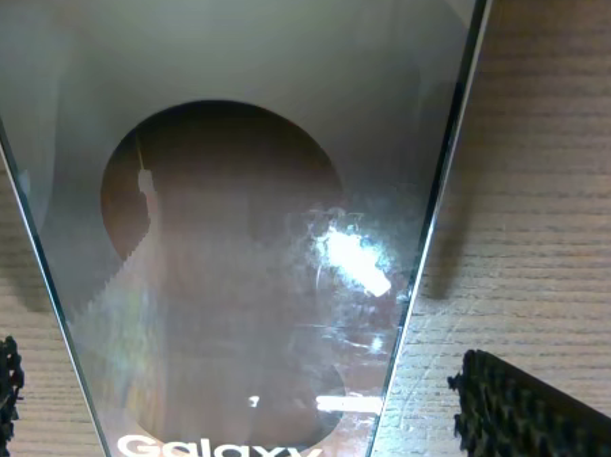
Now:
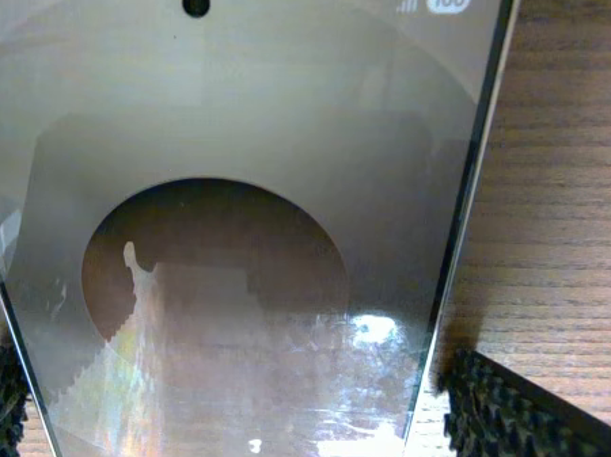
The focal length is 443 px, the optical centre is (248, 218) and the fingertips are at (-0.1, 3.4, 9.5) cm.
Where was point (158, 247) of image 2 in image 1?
[170, 170]
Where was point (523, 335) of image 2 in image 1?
[507, 261]
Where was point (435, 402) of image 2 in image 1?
[424, 322]
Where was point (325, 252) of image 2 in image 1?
[325, 175]
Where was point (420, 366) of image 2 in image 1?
[410, 284]
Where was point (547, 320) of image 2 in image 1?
[530, 246]
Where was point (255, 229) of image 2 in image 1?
[261, 153]
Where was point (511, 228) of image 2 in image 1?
[498, 157]
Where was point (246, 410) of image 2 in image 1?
[249, 327]
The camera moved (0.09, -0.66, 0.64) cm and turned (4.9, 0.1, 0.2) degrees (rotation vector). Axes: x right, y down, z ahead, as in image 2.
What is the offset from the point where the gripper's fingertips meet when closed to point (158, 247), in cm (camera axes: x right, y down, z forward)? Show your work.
In image 1: (170, 170)
Lens distortion: small
Without the rotation = (170, 170) rotated by (-4.9, -0.1, -0.2) degrees = (170, 208)
Disparity in y = 208 - 247 = -39 px
Pixels from centre = 208 - 218 = -10 px
Depth = (focal length × move down - pixels from centre × move ahead) / disparity = (443 × (-0.66) - (-10) × 0.64) / (-39) = (-292.38 - (-6.4)) / (-39) = -285.98 / (-39) = 7.3 cm
Right of the camera = (x - centre x) × depth / focal length = (158 - 248) × 7.3 / 443 = -1.5 cm
Down from the camera = (y - centre y) × depth / focal length = (247 - 218) × 7.3 / 443 = 0.5 cm
Offset = (right, down, depth) - fingertips = (-1.5, 0.5, 7.3) - (-0.1, 3.4, 9.5) = (-1.4, -2.9, -2.2) cm
Would the fingertips close on that exact spot? no
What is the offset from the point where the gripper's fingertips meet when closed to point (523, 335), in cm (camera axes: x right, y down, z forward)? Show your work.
In image 1: (507, 261)
Lens distortion: small
Without the rotation = (507, 261) rotated by (-4.9, -0.1, -0.2) degrees = (509, 299)
Disparity in y = 299 - 335 = -36 px
Pixels from centre = 299 - 218 = 81 px
Depth = (focal length × move down - pixels from centre × move ahead) / disparity = (443 × (-0.66) - 81 × 0.64) / (-36) = (-292.38 - 51.84) / (-36) = -344.22 / (-36) = 9.6 cm
Right of the camera = (x - centre x) × depth / focal length = (523 - 248) × 9.6 / 443 = 6.0 cm
Down from the camera = (y - centre y) × depth / focal length = (335 - 218) × 9.6 / 443 = 2.5 cm
Offset = (right, down, depth) - fingertips = (6.0, 2.5, 9.6) - (-0.1, 3.4, 9.5) = (6.1, -0.9, 0.1) cm
Would the fingertips close on that exact spot? no
